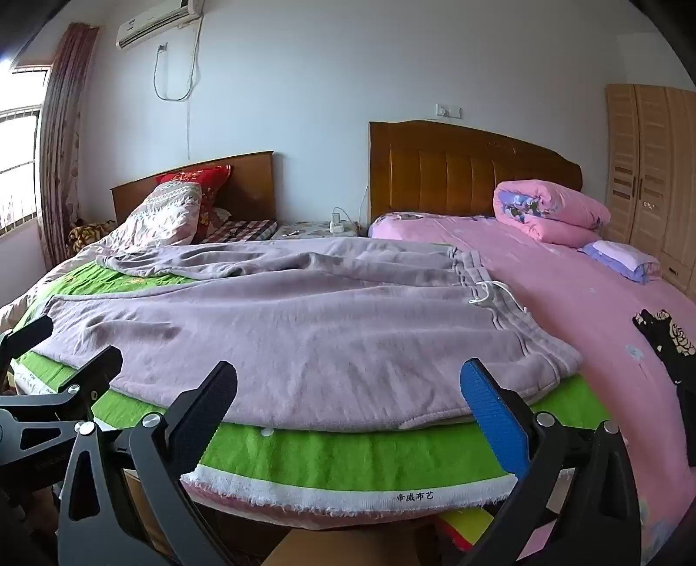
Let me check the distance from the spot at (243, 145) to the spot at (340, 173). In centimeters, please. Digits only.

72

Give the depth of the headboard at (469, 170) relative to the camera. In centimeters, please. Digits only.

156

Find the folded pink quilt. Give the pixel, then the depth in centimeters.

(548, 213), 110 cm

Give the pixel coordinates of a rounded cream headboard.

Not in this picture.

Distance of the spot at (306, 457) from the lens, in centimeters? Digits only.

18

